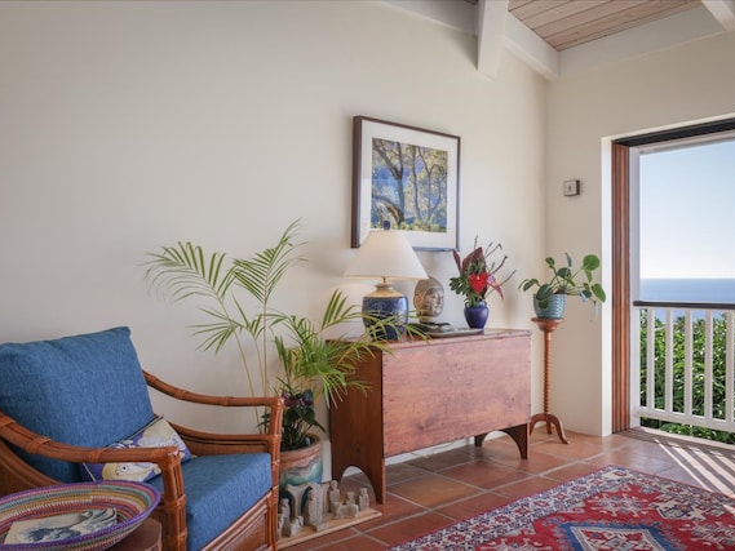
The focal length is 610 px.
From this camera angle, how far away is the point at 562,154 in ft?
14.5

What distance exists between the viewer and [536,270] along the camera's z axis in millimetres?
4446

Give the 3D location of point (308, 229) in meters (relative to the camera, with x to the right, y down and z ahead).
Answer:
(-0.31, -0.25, 3.20)

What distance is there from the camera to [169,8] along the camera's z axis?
275 cm

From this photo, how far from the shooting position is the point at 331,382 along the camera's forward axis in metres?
2.83

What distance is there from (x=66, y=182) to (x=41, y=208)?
0.14 meters

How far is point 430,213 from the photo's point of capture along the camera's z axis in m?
3.71

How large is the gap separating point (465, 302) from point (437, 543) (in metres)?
1.51

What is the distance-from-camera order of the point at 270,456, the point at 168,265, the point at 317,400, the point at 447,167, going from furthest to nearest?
the point at 447,167 → the point at 317,400 → the point at 168,265 → the point at 270,456

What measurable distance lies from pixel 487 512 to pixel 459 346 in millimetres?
851

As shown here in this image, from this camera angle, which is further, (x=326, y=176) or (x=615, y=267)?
(x=615, y=267)

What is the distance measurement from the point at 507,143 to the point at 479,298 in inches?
51.8

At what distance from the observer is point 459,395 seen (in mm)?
3220

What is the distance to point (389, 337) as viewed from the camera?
10.1 ft

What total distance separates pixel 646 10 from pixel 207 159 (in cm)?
291

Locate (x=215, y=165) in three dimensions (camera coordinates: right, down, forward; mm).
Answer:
(-719, -519, 2874)

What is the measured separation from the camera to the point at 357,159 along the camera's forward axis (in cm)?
335

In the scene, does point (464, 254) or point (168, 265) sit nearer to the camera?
point (168, 265)

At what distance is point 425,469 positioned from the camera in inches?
136

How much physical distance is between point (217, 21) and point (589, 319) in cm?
304

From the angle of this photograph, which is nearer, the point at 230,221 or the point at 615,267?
the point at 230,221

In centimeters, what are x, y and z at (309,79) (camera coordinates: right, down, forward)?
(-31, -104, 320)

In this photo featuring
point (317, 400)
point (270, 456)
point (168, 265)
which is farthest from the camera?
point (317, 400)
